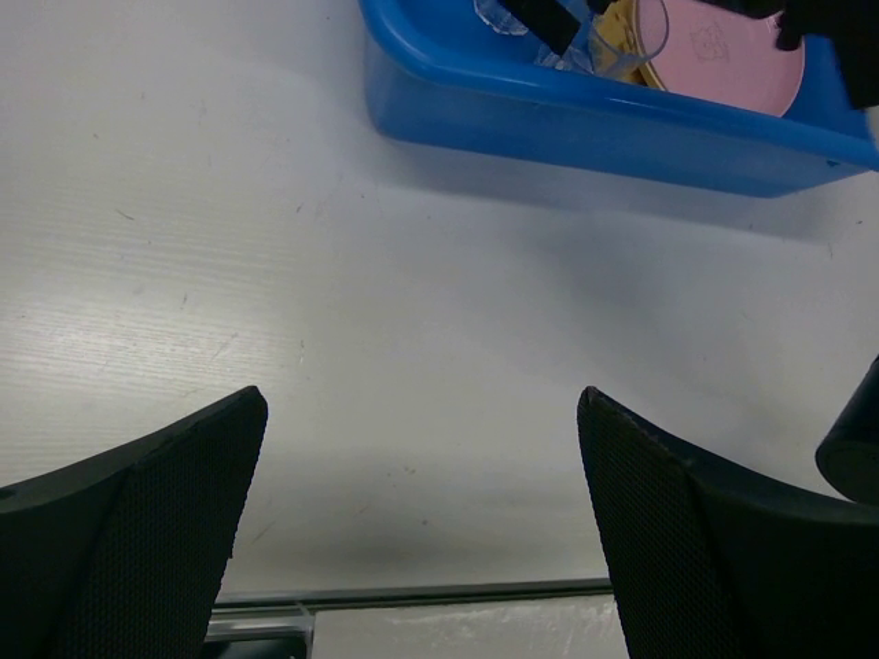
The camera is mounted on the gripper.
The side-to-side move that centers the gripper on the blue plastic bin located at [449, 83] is 1cm right.
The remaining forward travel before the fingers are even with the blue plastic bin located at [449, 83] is 22cm.
